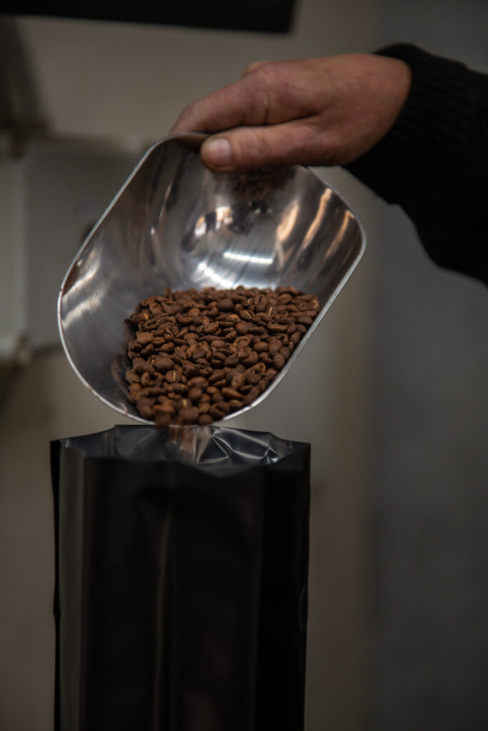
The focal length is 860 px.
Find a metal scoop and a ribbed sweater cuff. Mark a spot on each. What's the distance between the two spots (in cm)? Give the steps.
Metal scoop: at (198, 251), depth: about 43.3 cm
Ribbed sweater cuff: at (421, 128), depth: about 44.2 cm
Offset across the image: about 13.1 cm
Depth offset = 44.2 - 43.3 = 0.9 cm
Total distance = sqrt(offset across the image^2 + depth offset^2) = sqrt(13.1^2 + 0.9^2) = 13.1 cm
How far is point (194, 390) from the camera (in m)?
0.340
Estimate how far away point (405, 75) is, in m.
0.444
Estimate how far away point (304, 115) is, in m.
0.426
